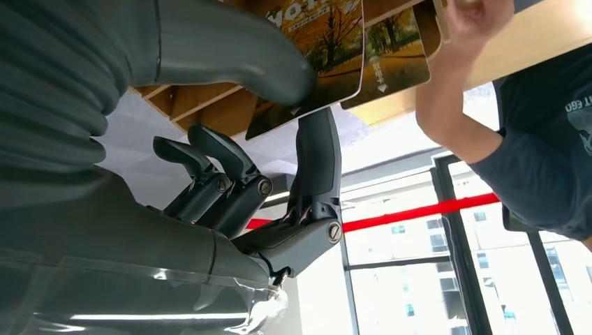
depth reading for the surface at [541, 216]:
51 cm
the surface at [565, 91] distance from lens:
54 cm
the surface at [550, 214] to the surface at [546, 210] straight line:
1 cm
